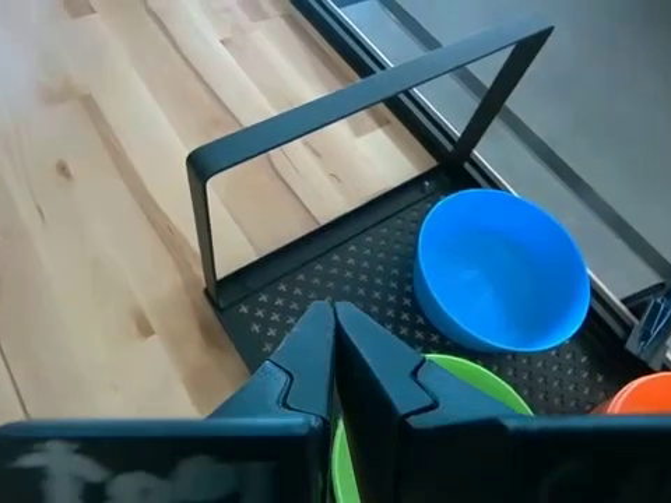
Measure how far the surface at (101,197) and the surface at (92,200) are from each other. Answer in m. Looks like 0.006 m.
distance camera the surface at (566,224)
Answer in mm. The surface at (566,224) sits about 1527 mm away.
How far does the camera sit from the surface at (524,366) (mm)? I'd estimate 330 mm.
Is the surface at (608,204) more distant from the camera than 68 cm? Yep
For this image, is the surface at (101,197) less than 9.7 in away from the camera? Nope
